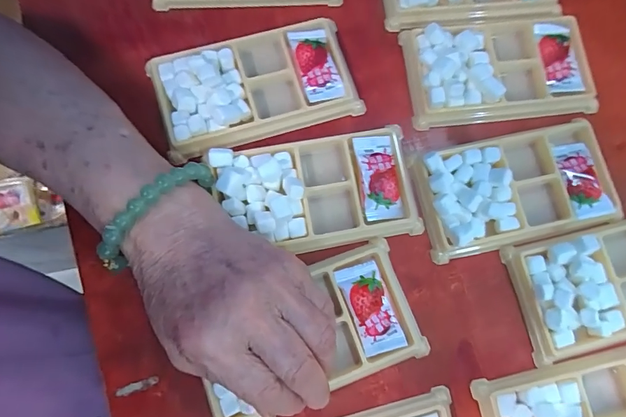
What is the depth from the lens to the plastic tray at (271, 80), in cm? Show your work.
Edge pixels: (159, 112), (346, 63)
Real size parallel to the image plane ≈ 13.5 cm
Size in pixels = √((346 − 159)² + (112 − 63)²) = 193 px
Focal length ≈ 390 px
Distance from the camera = focal length × real size / size in pixels = 390 × 13.5 / 193 = 27.3 cm
